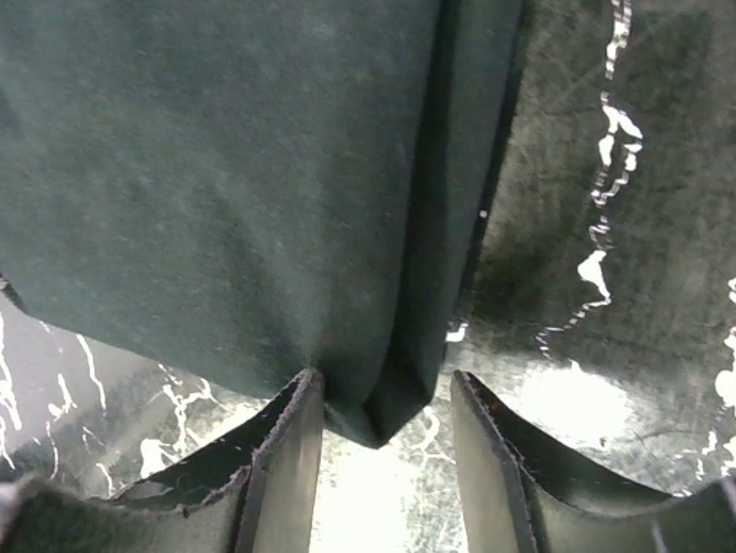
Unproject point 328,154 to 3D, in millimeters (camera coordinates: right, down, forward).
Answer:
(-9, -28, 132)

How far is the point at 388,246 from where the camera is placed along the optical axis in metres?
0.14

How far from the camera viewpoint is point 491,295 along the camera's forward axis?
0.15 metres

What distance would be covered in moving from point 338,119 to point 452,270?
4.8cm

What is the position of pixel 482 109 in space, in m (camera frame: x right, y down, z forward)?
(0.027, -0.039, 0.135)

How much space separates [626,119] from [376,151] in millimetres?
56

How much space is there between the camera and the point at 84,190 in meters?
0.17

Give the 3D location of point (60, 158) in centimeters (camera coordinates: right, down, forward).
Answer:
(-8.8, -3.4, 16.8)

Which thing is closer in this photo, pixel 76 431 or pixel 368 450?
pixel 368 450

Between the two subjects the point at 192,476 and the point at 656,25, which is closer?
the point at 192,476

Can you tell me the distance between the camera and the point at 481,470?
100mm

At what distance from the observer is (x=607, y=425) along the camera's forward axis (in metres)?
0.15

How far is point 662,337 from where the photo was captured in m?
0.14

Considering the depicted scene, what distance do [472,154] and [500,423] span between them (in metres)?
0.07

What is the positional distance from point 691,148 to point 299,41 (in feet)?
0.29

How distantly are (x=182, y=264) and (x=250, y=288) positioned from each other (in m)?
0.02

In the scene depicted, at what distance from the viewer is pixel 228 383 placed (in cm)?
17.0

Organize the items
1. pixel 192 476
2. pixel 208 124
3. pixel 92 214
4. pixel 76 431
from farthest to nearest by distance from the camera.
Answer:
pixel 76 431 > pixel 92 214 > pixel 208 124 > pixel 192 476

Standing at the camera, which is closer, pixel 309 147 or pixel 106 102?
pixel 309 147

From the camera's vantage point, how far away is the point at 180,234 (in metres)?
0.16

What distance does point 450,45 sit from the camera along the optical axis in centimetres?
12.8

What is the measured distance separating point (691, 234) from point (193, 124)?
0.12m

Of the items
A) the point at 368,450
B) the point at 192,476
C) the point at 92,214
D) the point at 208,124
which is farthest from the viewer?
the point at 368,450
